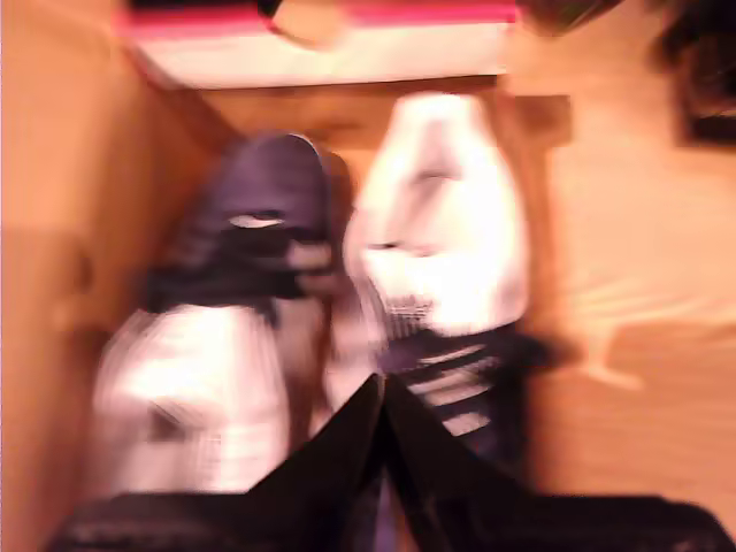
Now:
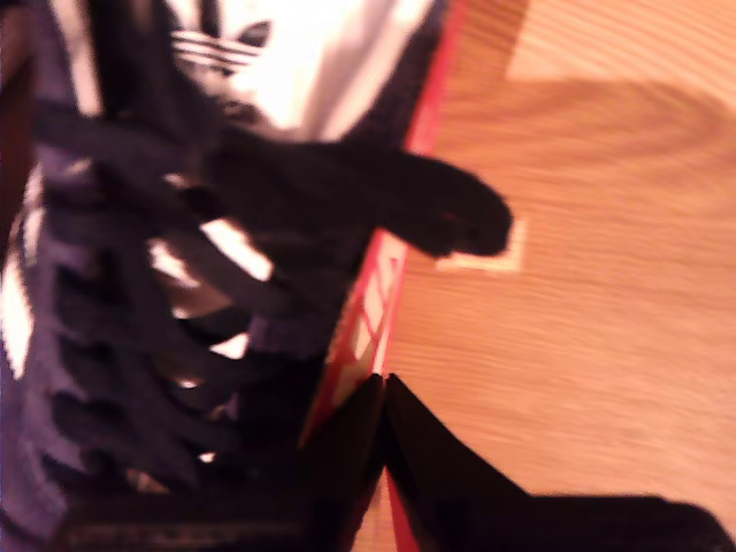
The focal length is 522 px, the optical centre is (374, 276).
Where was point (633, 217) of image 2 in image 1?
[625, 340]
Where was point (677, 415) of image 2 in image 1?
[686, 465]
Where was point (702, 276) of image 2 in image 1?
[679, 372]
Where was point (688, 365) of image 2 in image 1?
[685, 430]
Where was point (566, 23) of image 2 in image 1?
[562, 240]
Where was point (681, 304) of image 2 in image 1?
[670, 390]
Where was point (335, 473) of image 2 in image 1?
on the gripper
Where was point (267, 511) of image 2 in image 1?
on the gripper
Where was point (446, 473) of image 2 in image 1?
on the gripper
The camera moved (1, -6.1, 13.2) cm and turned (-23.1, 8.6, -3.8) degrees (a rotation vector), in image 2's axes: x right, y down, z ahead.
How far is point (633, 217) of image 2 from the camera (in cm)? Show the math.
Same point in image 1: (625, 340)
Lens distortion: small
Without the rotation = (625, 340) rotated by (23.1, -8.6, 3.8) degrees = (541, 141)
Disparity in x = 541 − 633 = -92 px
Pixels from centre = 541 − 374 = 167 px
Depth = (focal length × move right − pixels from centre × move ahead) / disparity = (522 × 1 − 167 × 13.2) / (-92) = (522 − 2204.4) / (-92) = -1682.4 / (-92) = 18.3 cm
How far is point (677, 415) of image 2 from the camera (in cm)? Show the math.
Same point in image 1: (686, 465)
Lens distortion: small
Without the rotation = (686, 465) rotated by (23.1, -8.6, 3.8) degrees = (567, 257)
Disparity in y = 257 − 415 = -158 px
Pixels from centre = 257 − 276 = -19 px
Depth = (focal length × move down − pixels from centre × move ahead) / disparity = (522 × (-6.1) − (-19) × 13.2) / (-158) = (-3184.2 − (-250.8)) / (-158) = -2933.4 / (-158) = 18.6 cm
